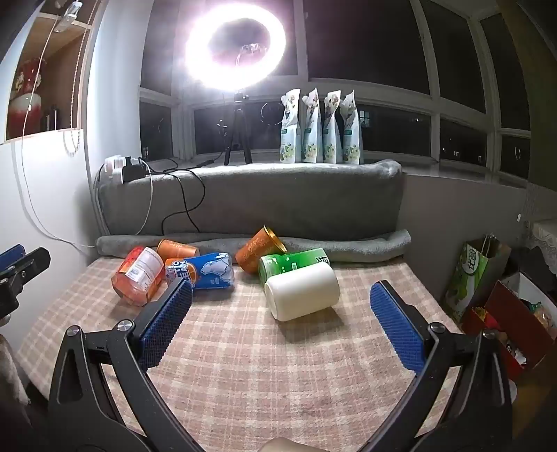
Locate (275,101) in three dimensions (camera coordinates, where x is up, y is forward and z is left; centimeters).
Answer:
(66.9, 107.7, 2.3)

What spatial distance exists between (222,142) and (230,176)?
86.7 cm

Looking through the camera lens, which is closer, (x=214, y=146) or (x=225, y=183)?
(x=225, y=183)

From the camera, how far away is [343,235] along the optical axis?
482mm

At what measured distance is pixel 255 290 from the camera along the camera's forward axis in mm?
373

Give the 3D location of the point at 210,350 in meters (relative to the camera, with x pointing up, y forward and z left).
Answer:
(-0.177, 0.242, 0.094)

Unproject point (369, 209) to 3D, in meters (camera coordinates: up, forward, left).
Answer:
(0.024, 0.457, -0.204)

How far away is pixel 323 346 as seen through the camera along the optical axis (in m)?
0.246

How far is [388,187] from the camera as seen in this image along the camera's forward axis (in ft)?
1.431

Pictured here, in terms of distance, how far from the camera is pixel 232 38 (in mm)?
443

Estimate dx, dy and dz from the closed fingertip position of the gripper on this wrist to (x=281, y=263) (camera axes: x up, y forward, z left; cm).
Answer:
(-3.4, 22.0, -0.2)

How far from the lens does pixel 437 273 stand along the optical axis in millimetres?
517

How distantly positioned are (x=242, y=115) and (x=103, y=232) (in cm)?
56.1

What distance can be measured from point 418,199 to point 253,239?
1.301ft

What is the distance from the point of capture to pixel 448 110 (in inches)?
37.79

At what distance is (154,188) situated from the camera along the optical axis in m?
0.461

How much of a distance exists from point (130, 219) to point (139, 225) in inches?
1.37

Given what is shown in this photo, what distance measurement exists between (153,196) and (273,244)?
0.331 meters

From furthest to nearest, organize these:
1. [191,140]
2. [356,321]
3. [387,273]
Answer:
[191,140], [387,273], [356,321]

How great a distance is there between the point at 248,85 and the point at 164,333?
1.812ft

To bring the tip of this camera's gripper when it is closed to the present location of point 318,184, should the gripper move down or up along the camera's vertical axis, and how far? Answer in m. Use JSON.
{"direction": "up", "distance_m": 0.111}

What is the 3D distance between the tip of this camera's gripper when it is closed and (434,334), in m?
0.093

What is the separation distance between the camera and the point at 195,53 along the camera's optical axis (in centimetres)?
40.7

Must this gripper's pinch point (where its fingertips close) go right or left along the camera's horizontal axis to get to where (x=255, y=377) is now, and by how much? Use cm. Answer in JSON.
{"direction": "left", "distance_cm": 3.0}

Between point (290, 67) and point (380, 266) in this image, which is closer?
point (380, 266)

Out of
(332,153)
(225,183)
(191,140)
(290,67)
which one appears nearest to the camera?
(225,183)

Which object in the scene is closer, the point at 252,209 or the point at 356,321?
the point at 356,321
